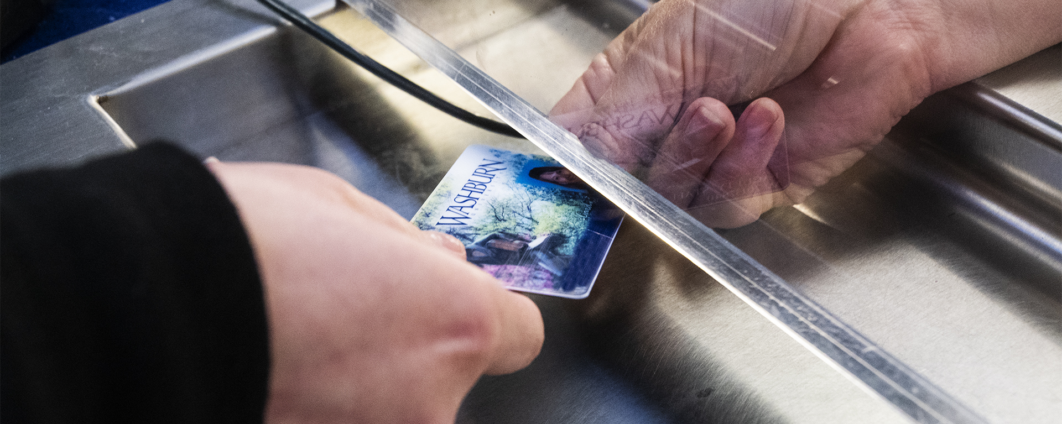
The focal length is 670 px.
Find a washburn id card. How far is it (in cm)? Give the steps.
Pixel: (524, 221)
Opposite edges: (438, 183), (604, 255)
Apparent size = sqrt((604 - 438)^2 + (255 - 183)^2) = 181 px
Real size ≈ 8.2 cm
Depth = focal length * real size / apparent size = 670 * 8.2 / 181 = 30.4 cm
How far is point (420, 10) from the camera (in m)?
0.344
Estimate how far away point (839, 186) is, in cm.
24.4
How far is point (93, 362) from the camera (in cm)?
14.0
